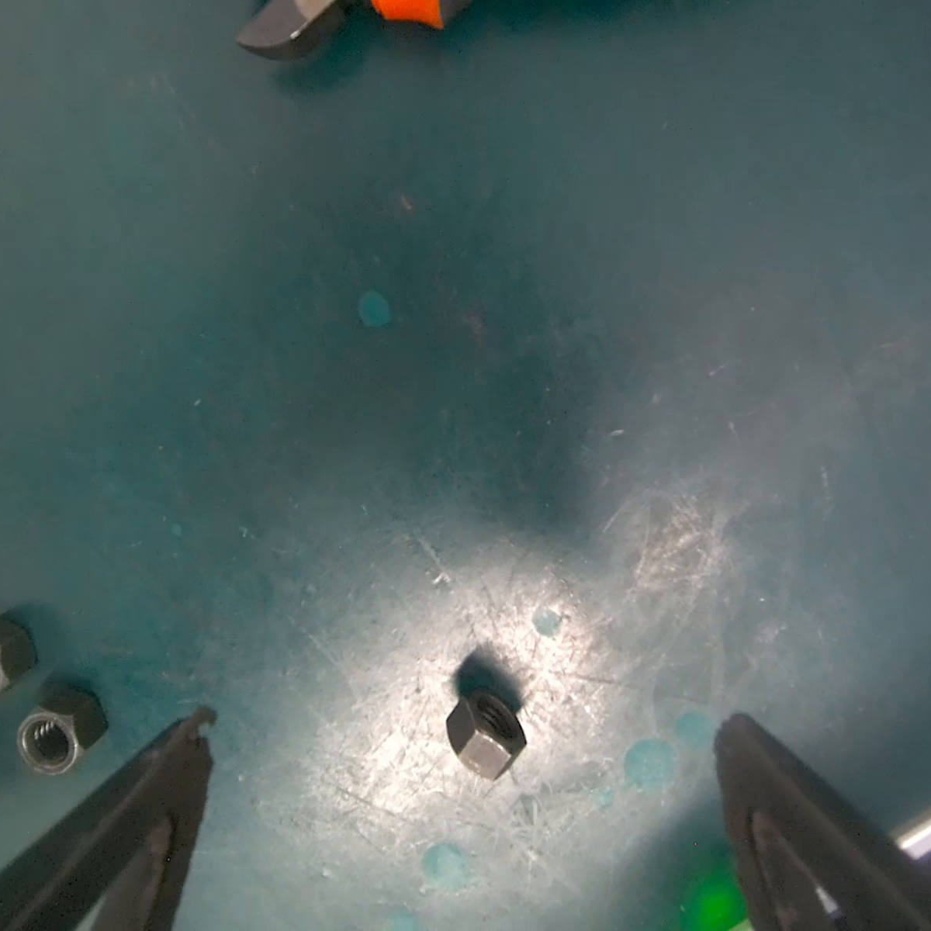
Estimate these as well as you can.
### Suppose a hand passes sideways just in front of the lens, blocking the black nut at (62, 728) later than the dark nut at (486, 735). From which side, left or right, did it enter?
right

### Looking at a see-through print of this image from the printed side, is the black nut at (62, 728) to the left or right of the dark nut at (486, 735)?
left

